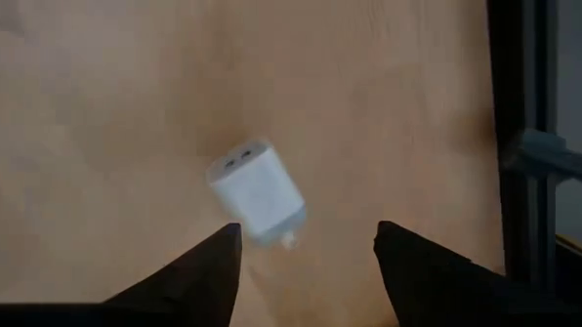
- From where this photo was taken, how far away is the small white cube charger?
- ~13.2 cm
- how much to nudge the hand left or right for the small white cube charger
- left by 1.9 cm
